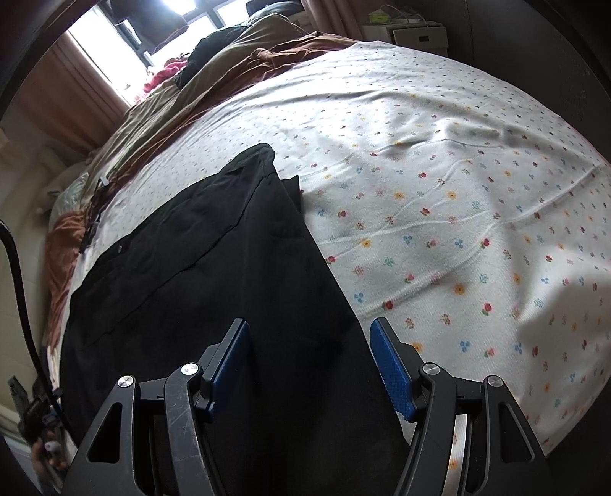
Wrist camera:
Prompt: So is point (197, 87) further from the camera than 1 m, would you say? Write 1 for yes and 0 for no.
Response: 0

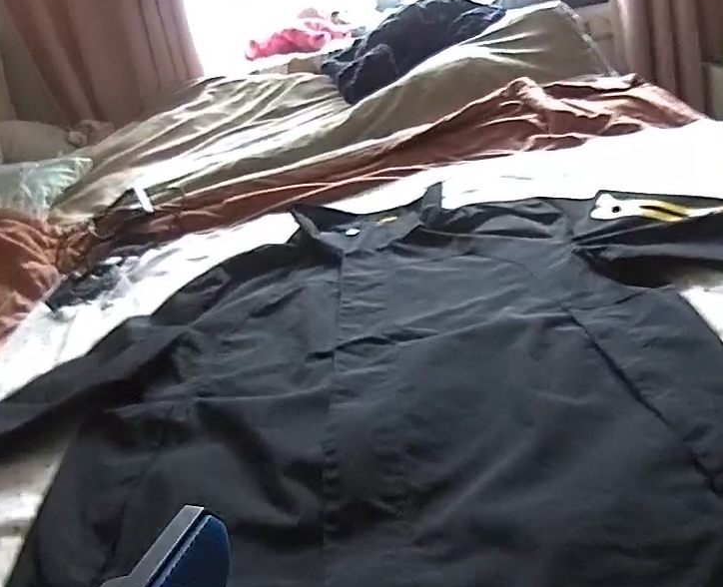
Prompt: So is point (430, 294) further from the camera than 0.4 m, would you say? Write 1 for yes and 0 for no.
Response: 1

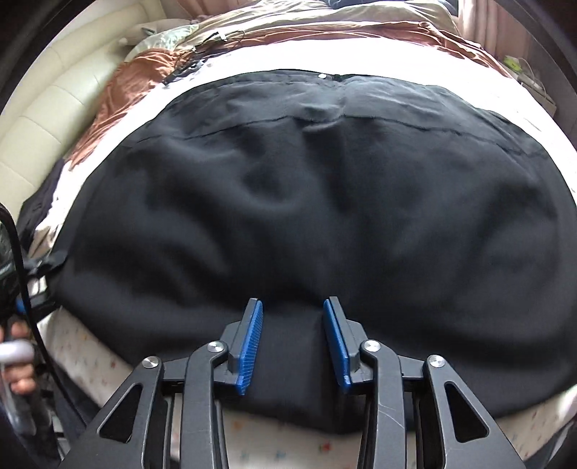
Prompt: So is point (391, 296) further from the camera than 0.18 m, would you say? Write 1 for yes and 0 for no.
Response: 0

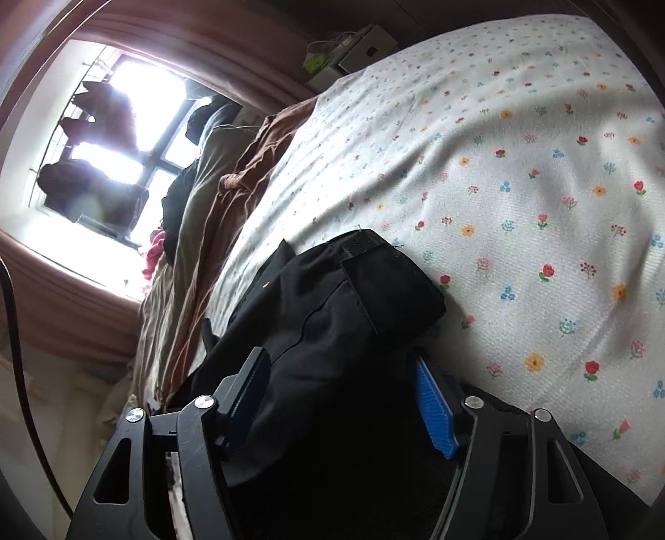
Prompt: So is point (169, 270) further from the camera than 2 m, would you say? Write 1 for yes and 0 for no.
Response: 0

